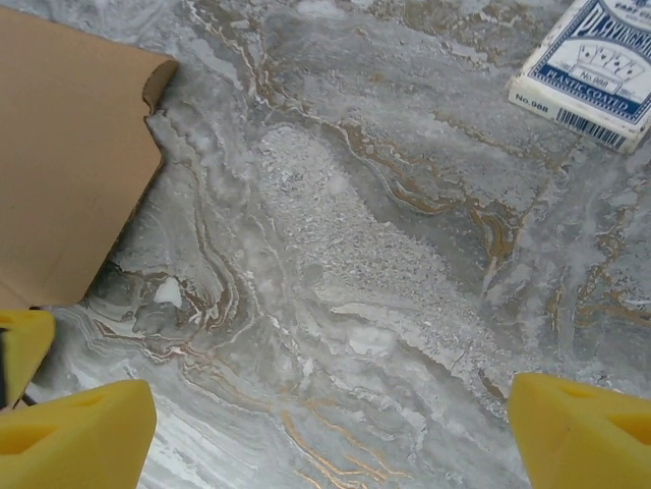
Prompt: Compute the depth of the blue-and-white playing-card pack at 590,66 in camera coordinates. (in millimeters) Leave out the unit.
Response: 194

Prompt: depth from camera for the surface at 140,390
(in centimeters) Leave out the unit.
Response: 8.8

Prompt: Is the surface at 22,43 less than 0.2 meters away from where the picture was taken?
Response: no

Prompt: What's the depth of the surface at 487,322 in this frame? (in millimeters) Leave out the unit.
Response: 196

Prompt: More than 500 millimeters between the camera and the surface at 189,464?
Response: no

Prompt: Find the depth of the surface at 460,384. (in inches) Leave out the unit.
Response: 7.6

